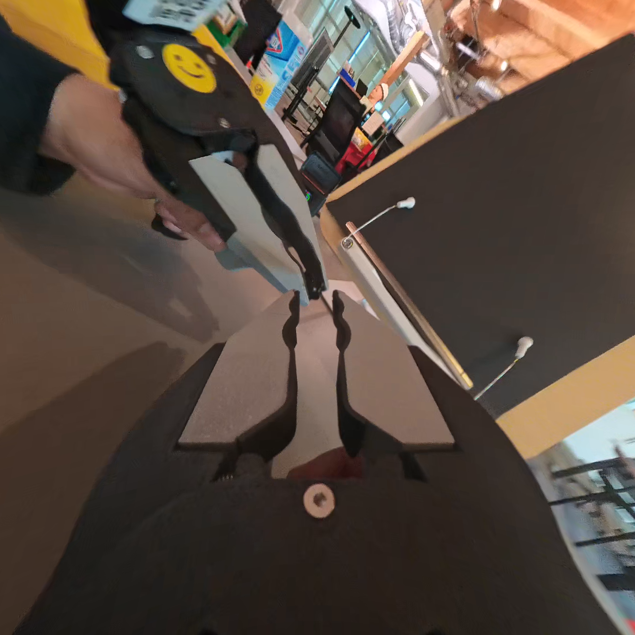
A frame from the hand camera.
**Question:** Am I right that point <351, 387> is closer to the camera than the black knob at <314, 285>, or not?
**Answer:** yes

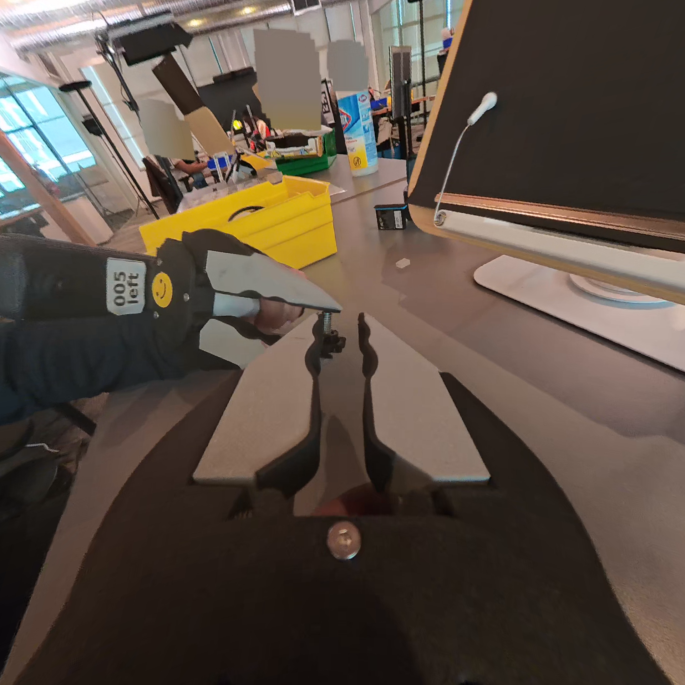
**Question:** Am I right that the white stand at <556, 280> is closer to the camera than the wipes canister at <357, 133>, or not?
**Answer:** yes

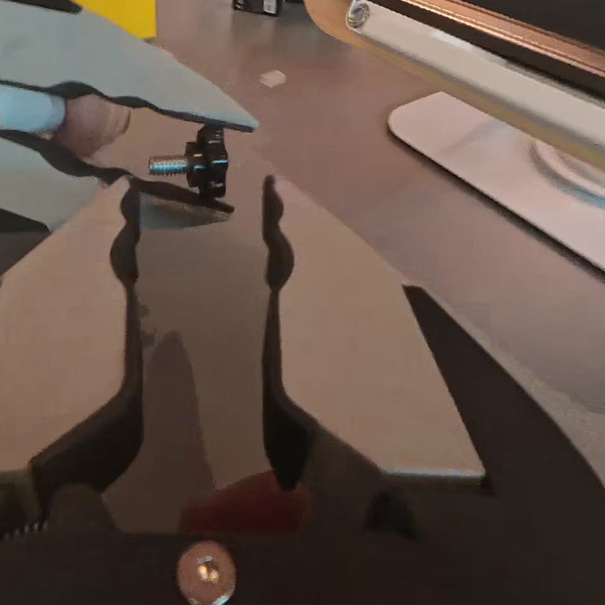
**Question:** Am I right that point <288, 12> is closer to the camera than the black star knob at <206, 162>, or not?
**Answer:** no

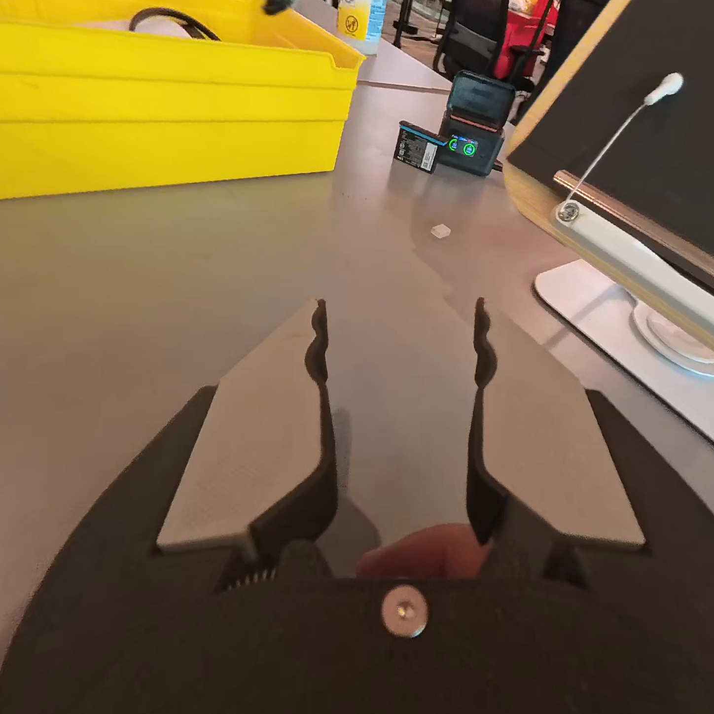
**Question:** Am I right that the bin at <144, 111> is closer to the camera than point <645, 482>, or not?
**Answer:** no

